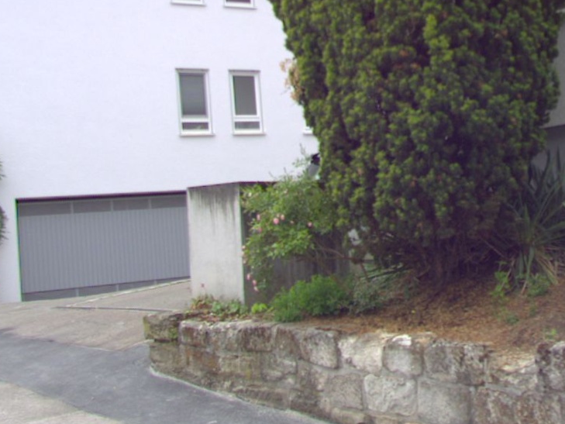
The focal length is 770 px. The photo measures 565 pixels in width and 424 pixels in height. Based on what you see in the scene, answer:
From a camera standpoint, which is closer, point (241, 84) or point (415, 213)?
point (415, 213)

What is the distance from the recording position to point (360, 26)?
4.26m

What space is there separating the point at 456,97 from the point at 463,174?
444mm

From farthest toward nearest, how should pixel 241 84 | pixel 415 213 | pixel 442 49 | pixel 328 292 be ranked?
pixel 241 84 > pixel 328 292 > pixel 415 213 > pixel 442 49

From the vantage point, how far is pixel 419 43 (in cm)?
422

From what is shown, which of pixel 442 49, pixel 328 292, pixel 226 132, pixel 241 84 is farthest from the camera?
pixel 241 84

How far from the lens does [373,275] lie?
620 centimetres

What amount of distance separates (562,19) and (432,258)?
1766 millimetres

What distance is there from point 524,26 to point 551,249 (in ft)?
4.82

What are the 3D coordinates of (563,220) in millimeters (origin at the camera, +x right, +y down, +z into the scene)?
(1950, 62, 5129)

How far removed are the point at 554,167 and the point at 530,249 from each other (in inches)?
23.8

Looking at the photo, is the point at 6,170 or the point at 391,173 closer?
the point at 391,173

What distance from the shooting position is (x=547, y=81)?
469 centimetres

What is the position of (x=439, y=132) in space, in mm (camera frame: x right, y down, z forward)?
(873, -424, 4174)

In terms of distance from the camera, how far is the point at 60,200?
15.9m

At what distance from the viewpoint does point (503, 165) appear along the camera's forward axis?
14.4ft

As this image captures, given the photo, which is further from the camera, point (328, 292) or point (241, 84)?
point (241, 84)

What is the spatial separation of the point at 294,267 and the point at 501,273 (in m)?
1.38

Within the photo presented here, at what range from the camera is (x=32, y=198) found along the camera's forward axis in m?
15.8

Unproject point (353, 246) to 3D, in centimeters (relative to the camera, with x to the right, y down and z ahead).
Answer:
(48, 22, 508)

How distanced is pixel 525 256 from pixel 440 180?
1114mm

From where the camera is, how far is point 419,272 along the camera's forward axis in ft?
18.1

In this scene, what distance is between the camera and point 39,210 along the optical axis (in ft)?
52.7
